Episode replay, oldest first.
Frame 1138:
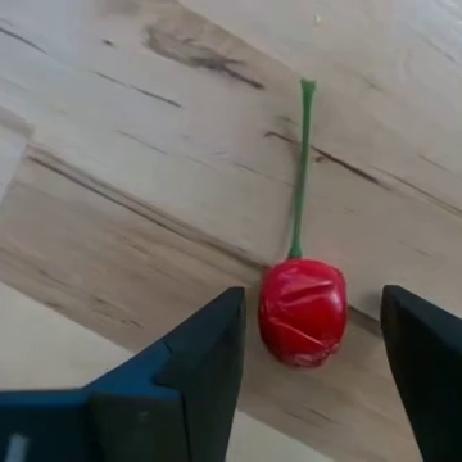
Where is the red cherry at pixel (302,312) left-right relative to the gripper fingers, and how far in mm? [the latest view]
5 left
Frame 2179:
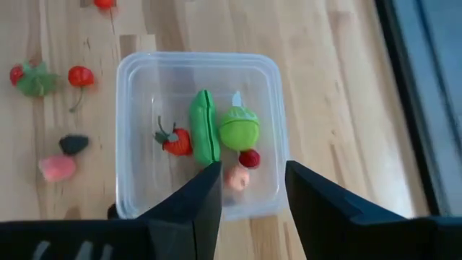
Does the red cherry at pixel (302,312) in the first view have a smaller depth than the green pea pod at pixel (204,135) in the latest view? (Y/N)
Y
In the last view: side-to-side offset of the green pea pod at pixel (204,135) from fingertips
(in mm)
47 left
